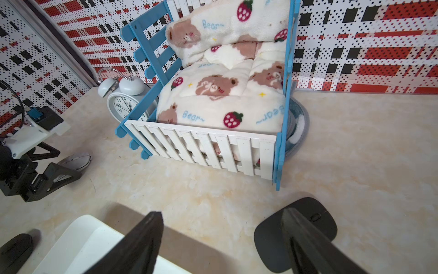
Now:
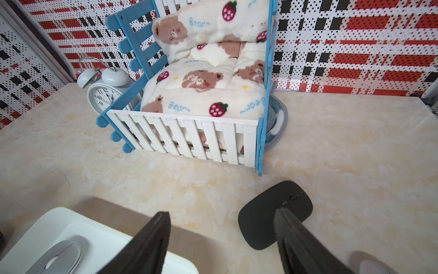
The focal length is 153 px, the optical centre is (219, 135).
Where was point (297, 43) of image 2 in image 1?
[321, 38]
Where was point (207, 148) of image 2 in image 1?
[222, 158]
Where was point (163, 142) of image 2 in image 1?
[178, 151]
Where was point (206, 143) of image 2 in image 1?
[220, 154]
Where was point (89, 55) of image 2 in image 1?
[110, 60]
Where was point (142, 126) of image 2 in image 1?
[157, 136]
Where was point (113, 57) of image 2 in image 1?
[131, 60]
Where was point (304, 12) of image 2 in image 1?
[330, 3]
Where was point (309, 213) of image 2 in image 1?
[333, 236]
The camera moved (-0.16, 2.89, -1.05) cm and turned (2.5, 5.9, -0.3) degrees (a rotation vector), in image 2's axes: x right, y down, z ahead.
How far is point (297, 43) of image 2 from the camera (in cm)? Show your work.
In image 1: (321, 38)
Lens distortion: small, but non-square pixels can throw off triangulation
Depth by eye ~ 38.1 cm
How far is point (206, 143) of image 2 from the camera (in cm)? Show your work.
In image 1: (220, 154)
Lens distortion: small
With the camera's turn undone = (220, 154) rotated by (-2.5, -5.9, 0.3) degrees = (204, 161)
Shift in y = 161 - 143 = 18 px
Pixels from centre = 161 - 135 = 26 px
Depth = (focal length * move down - pixels from centre * move ahead) / shift = (153 * 2.89 - 26 * (-1.05)) / 18 = (442.17 - (-27.3)) / 18 = 469.47 / 18 = 26.1 cm
